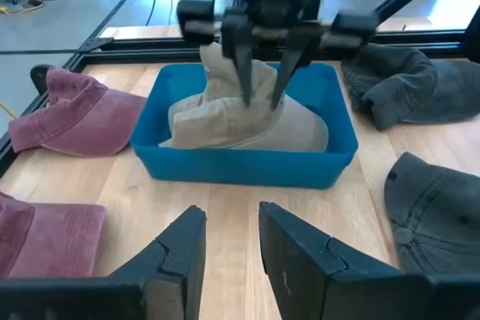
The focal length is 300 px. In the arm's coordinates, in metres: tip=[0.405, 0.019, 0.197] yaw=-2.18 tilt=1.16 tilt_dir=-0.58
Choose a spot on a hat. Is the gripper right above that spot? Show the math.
Hat: pixel (83, 127)
Where the gripper would land: below the picture
Offset right in the picture: about -0.186 m
Offset up in the picture: about 0.264 m
Picture right, in the arm's axes = (cos(yaw), sin(yaw)) = (cos(-2.18), sin(-2.18)) = (-0.572, -0.820)
Picture up, in the arm's axes = (-sin(yaw), cos(yaw)) = (0.820, -0.572)
Move = offset right * picture right + offset up * picture up = -0.186 * (-0.572, -0.820) + 0.264 * (0.820, -0.572) = (0.323, 0.002) m
Goal = tip + move = (0.405, 0.019) + (0.323, 0.002) = (0.728, 0.021) m
Distance to move = sqrt(0.323^2 + 0.002^2) = 0.323 m
Lined up (within 0.02 m)? 0.323 >= 0.02, so no
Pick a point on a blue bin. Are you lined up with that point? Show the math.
Blue bin: pixel (259, 168)
Where the gripper would land: below the picture
Offset right in the picture: about 0.043 m
Offset up in the picture: about 0.167 m
Picture right, in the arm's axes = (cos(yaw), sin(yaw)) = (cos(-2.18), sin(-2.18)) = (-0.572, -0.820)
Picture up, in the arm's axes = (-sin(yaw), cos(yaw)) = (0.820, -0.572)
Move = offset right * picture right + offset up * picture up = 0.043 * (-0.572, -0.820) + 0.167 * (0.820, -0.572) = (0.112, -0.131) m
Goal = tip + move = (0.405, 0.019) + (0.112, -0.131) = (0.517, -0.112) m
Distance to move = sqrt(0.112^2 + (-0.131)^2) = 0.172 m
Lined up (within 0.02 m)? 0.172 >= 0.02, so no
